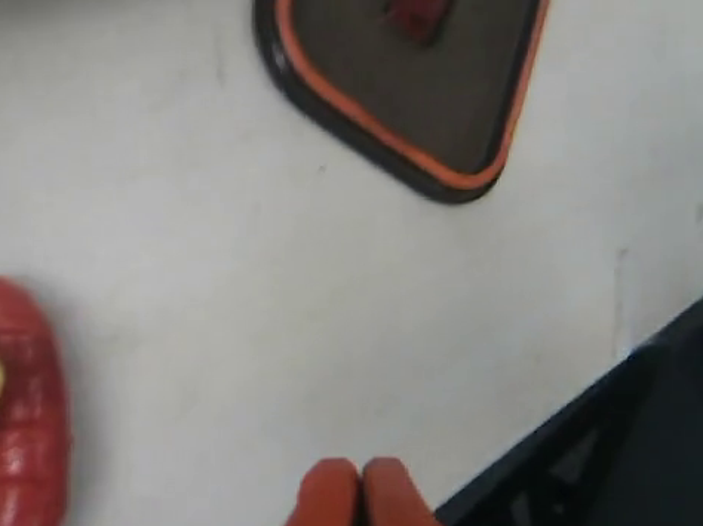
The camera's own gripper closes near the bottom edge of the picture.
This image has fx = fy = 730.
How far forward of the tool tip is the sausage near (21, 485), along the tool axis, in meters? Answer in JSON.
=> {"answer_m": 0.089}
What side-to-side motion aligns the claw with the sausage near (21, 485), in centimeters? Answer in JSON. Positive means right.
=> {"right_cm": -10.1}
